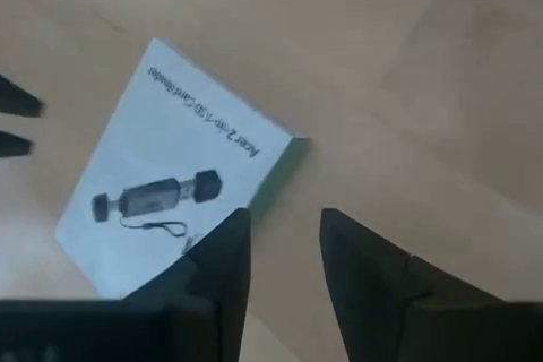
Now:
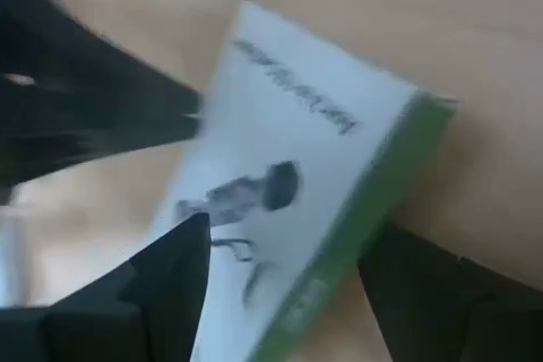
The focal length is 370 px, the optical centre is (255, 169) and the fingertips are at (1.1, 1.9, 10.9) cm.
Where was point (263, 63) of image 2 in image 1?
[182, 96]
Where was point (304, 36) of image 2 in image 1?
[214, 85]
